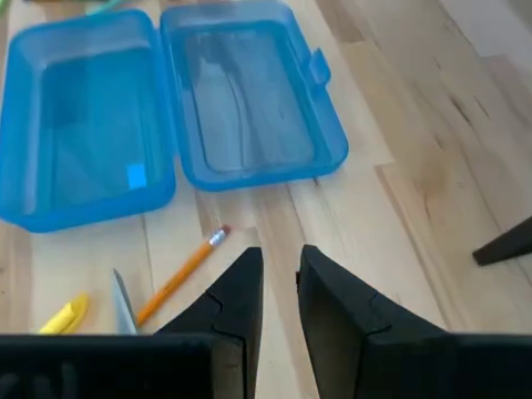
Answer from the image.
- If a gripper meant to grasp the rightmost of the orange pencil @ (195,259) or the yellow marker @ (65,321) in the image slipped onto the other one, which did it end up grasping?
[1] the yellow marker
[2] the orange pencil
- [1] the yellow marker
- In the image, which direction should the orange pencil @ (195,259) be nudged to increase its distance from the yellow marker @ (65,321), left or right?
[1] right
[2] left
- [1] right
